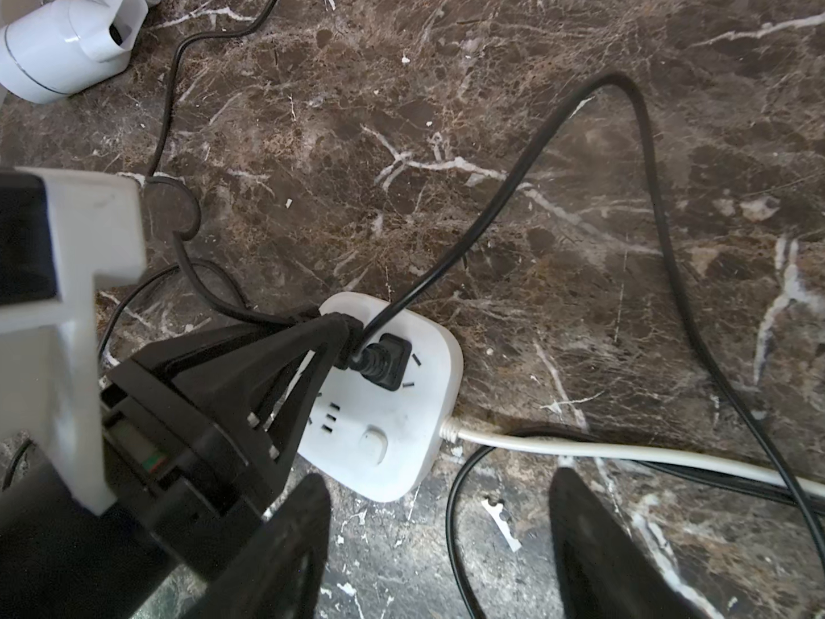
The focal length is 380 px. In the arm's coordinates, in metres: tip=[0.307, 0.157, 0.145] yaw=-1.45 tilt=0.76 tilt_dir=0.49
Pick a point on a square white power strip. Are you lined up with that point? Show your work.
Square white power strip: at (372, 440)
Spot straight below the gripper: (514, 426)
Gap right in the picture: about -0.074 m
Gap up in the picture: about -0.007 m
Picture right, in the arm's axes = (cos(yaw), sin(yaw)) = (cos(-1.45), sin(-1.45)) = (0.121, -0.993)
Picture up, in the arm's axes = (-sin(yaw), cos(yaw)) = (0.993, 0.121)
Move = gap right * picture right + gap up * picture up = -0.074 * (0.121, -0.993) + (-0.007) * (0.993, 0.121) = (-0.016, 0.073) m
Goal = tip + move = (0.307, 0.157) + (-0.016, 0.073) = (0.291, 0.230) m
Length of the move = sqrt((-0.016)^2 + 0.073^2) = 0.075 m
Lined up (within 0.02 m)? 0.075 >= 0.02, so no
